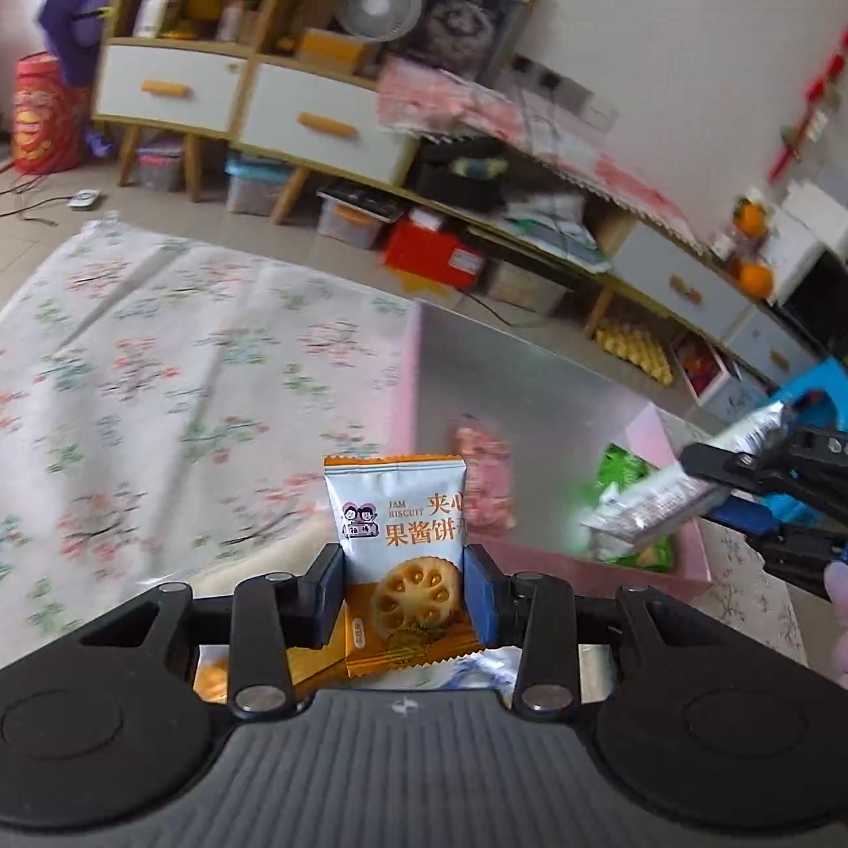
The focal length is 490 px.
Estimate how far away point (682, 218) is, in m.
0.974
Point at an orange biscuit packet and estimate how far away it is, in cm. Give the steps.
Location: (398, 511)
Edge pixels: (394, 458), (410, 664)
Span in the image = √((410 − 394)² + (664 − 458)²) = 207 px
Actual span ≈ 6.2 cm
Depth = focal length × actual span / span in the image = 490 × 6.2 / 207 = 14.7 cm
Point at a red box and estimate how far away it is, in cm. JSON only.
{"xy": [430, 254], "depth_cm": 107.9}
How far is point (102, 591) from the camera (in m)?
0.192
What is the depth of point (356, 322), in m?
0.384
